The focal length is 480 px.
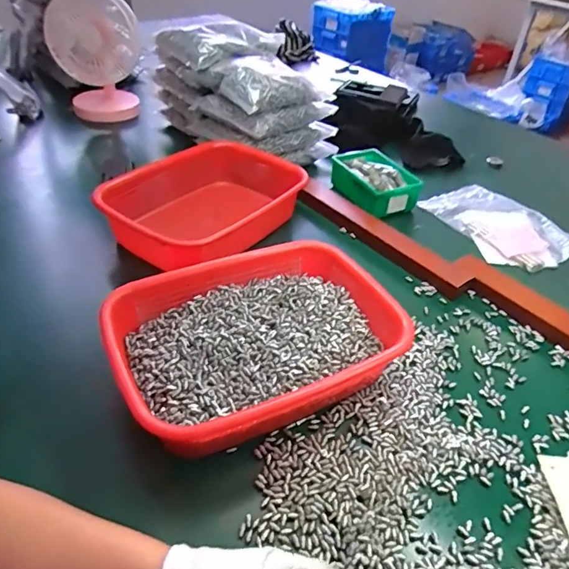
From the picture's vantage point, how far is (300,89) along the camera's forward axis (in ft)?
2.77

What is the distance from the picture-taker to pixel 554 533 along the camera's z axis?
397mm

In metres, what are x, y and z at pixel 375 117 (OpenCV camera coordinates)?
(0.195, -0.359, 1.020)

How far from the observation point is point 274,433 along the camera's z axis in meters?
0.46

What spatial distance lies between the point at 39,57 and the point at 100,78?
280 mm

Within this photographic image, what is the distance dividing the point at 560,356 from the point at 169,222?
58.4 cm

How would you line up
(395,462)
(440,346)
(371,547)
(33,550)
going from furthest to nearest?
(440,346), (395,462), (371,547), (33,550)

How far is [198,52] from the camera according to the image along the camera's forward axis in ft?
2.66

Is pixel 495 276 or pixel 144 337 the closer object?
pixel 144 337

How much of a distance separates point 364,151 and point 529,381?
0.51m

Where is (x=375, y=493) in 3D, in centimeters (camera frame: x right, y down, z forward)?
(7.9, 18.2, 41.3)

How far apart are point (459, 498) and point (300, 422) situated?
0.16 m

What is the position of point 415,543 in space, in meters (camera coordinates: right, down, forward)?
(0.108, 0.213, 0.390)

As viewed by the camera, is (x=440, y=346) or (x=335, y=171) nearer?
(x=440, y=346)

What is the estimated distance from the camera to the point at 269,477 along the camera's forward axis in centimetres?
42.3

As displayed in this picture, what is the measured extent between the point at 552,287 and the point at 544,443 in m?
0.30

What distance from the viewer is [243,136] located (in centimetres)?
81.6

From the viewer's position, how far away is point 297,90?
0.83 metres

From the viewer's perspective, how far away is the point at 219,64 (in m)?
0.82

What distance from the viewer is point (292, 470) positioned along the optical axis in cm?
43.0

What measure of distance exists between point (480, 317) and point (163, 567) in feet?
1.55

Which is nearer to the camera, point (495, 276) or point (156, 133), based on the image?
point (495, 276)

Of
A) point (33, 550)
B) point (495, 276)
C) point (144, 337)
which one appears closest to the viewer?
point (33, 550)
